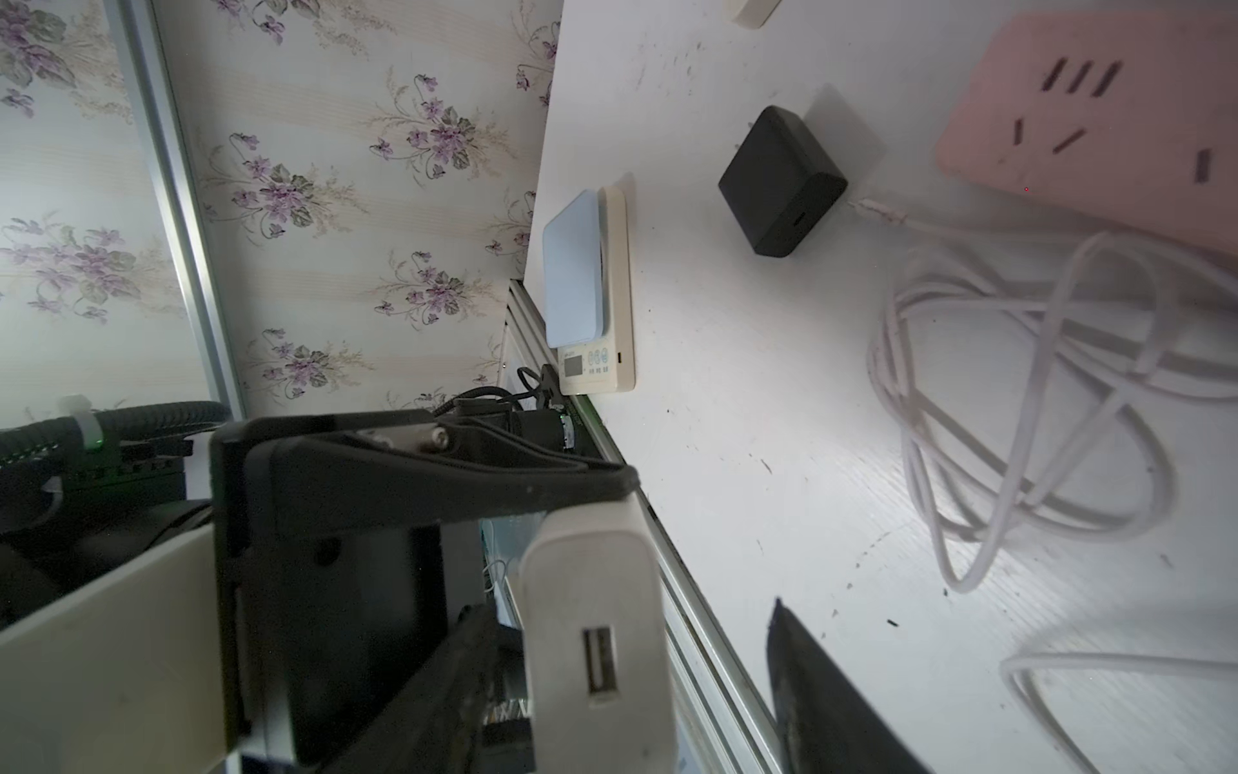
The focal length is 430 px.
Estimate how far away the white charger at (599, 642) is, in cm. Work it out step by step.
Actual size ≈ 2.7 cm
Edges: (523, 655), (666, 632)
Size in pixels = √((666 − 523)² + (655 − 632)²) = 145 px
Depth = focal length × actual size ÷ size in pixels = 430 × 2.7 ÷ 145 = 8.0 cm
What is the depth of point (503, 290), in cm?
71.9
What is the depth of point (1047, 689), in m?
0.15
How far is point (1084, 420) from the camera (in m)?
0.14
